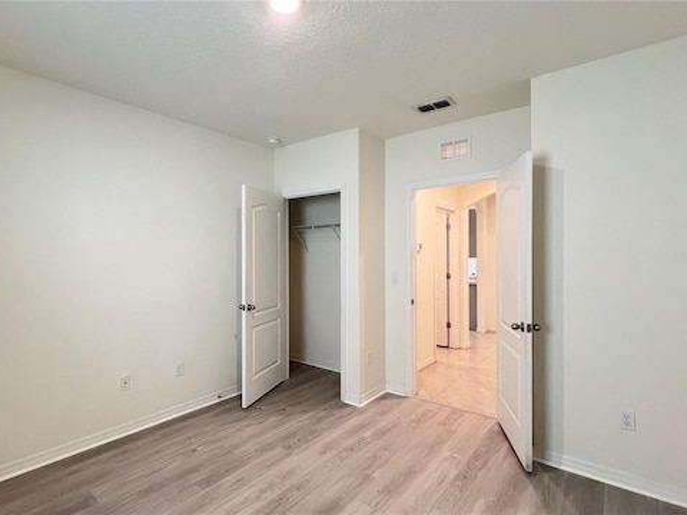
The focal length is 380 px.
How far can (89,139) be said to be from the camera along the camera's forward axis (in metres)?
2.68

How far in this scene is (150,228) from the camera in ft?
10.1

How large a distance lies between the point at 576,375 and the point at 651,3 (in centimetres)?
210

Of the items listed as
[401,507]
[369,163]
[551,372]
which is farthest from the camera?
[369,163]

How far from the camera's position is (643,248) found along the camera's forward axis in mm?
2416

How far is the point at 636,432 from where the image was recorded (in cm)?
244

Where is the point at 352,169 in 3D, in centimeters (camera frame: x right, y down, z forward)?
(7, -84, 364)

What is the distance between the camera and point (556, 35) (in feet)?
7.26

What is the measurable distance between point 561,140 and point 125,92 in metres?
3.08

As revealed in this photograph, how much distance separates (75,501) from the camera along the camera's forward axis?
6.80 ft

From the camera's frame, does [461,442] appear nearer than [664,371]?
No

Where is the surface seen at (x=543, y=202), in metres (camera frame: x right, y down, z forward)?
(1.34, -0.38, 2.72)

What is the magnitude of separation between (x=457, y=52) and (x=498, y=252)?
1545 mm

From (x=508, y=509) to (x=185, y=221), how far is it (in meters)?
3.13

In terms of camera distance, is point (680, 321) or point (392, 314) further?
point (392, 314)

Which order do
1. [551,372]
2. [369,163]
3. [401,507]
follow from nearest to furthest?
[401,507]
[551,372]
[369,163]

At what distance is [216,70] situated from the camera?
2.41 m

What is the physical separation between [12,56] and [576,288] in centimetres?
381

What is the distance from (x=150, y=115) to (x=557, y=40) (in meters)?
2.94

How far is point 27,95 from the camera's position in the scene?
2.35 metres

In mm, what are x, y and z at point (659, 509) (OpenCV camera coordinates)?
(1726, 1395, 2267)

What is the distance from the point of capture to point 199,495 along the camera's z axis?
2.19m

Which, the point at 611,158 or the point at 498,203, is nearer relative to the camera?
the point at 611,158
